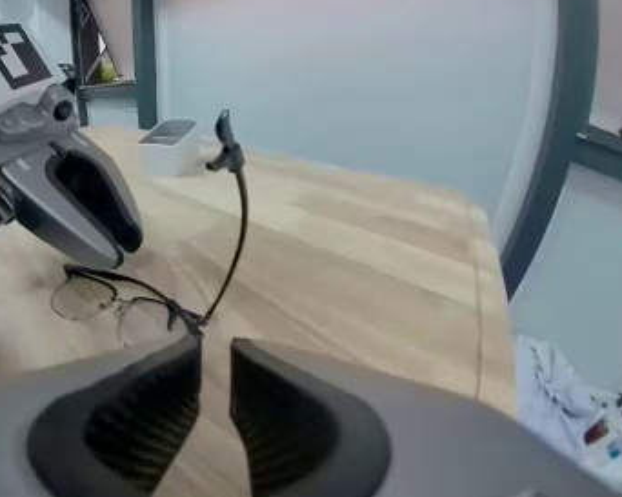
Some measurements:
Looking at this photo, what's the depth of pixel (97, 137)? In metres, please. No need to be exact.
0.68 m
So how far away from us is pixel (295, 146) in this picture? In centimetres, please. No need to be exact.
109 cm
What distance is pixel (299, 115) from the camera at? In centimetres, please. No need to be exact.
102 cm
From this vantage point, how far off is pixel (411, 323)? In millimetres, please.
243 mm
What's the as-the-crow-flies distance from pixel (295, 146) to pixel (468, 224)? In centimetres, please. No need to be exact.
81 cm
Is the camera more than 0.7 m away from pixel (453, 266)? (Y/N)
N
